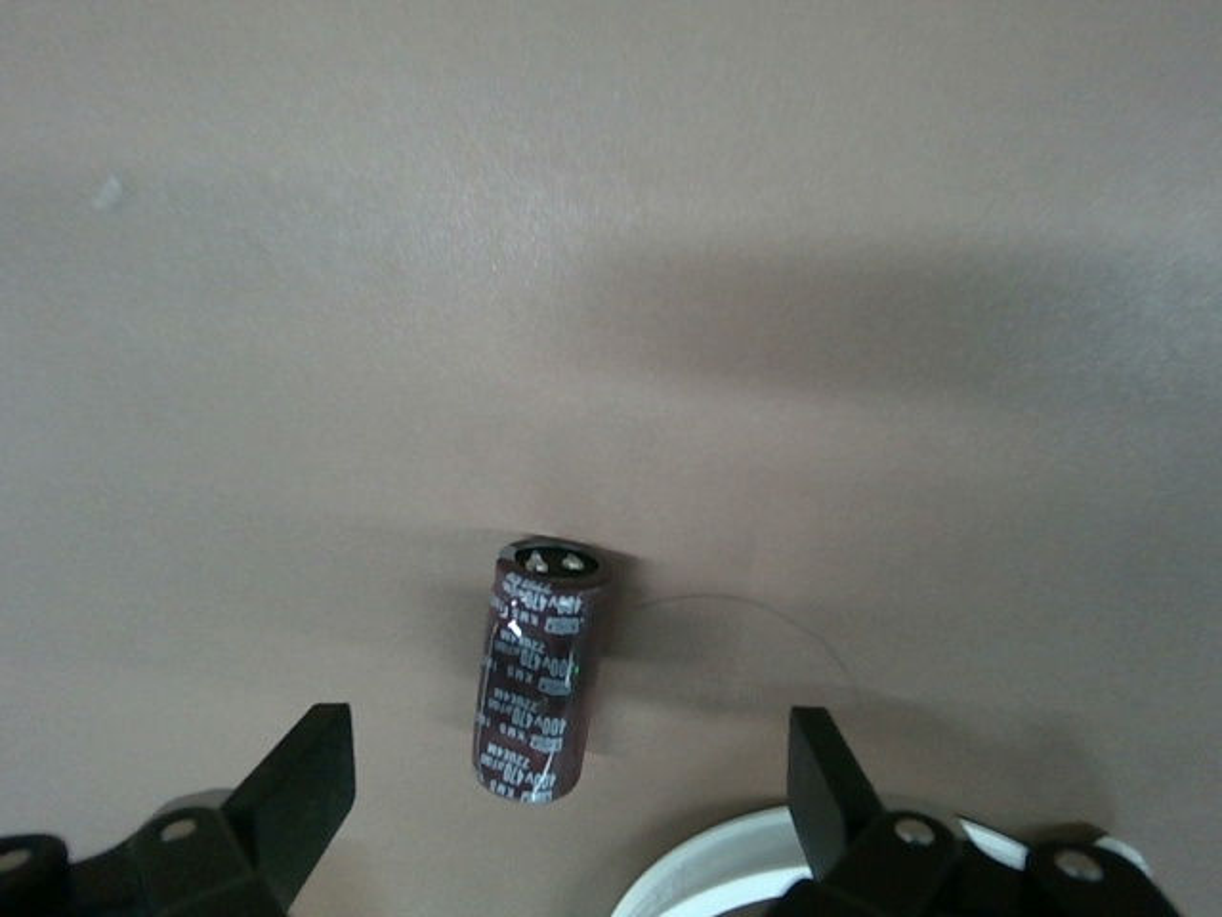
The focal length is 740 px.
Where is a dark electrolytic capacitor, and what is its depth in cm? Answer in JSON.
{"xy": [548, 610], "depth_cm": 17.4}
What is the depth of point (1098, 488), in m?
0.18
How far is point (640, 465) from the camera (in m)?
0.19
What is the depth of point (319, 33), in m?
0.17
